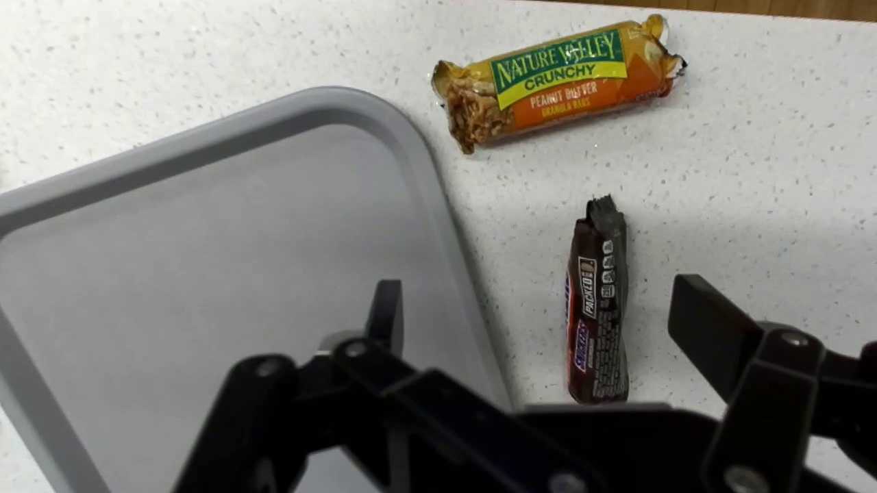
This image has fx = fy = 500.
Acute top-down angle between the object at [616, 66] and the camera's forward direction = 71 degrees
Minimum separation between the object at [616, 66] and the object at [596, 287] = 0.047 metres
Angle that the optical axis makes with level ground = 74 degrees
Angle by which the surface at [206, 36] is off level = 0 degrees
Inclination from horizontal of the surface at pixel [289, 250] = 0 degrees
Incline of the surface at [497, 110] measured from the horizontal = 6 degrees
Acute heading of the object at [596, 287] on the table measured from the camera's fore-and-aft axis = 7 degrees
